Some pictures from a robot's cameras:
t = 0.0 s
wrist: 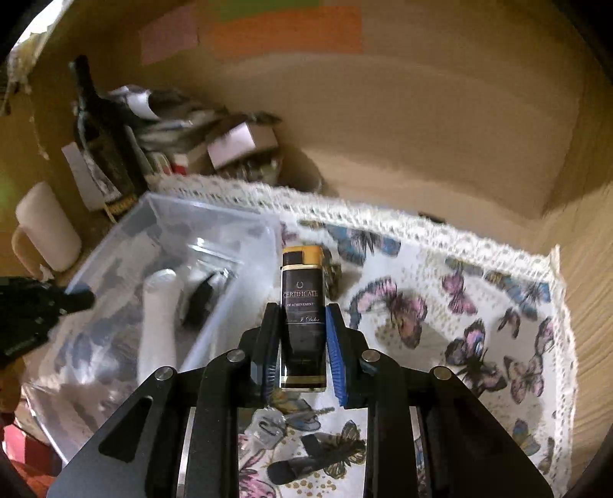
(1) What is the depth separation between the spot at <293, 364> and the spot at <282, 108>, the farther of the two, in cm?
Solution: Approx. 18.2 centimetres
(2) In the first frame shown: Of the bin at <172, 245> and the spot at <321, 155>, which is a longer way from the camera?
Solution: The spot at <321, 155>
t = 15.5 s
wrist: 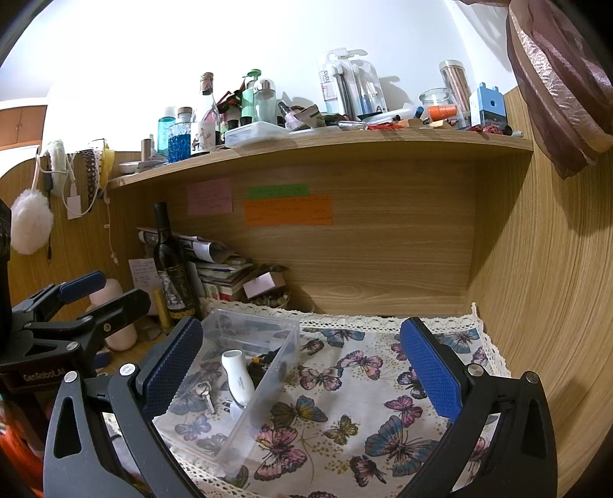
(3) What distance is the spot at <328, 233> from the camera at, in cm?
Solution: Approx. 50.8 centimetres
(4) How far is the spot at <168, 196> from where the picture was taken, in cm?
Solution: Approx. 60.5 centimetres
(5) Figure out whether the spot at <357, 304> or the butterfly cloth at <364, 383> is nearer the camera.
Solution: The butterfly cloth at <364, 383>
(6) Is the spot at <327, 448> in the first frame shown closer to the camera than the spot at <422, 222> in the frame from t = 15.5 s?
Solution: Yes
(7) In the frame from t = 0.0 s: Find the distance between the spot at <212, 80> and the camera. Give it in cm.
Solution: Approx. 27.3 centimetres
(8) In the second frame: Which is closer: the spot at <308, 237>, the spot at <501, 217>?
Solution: The spot at <501, 217>
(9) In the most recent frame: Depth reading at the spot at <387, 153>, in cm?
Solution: Approx. 33.0 centimetres
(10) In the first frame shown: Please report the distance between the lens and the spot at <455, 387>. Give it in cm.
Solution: Approx. 5.5 centimetres
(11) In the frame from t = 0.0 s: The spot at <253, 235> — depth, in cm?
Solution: Approx. 20.2 centimetres
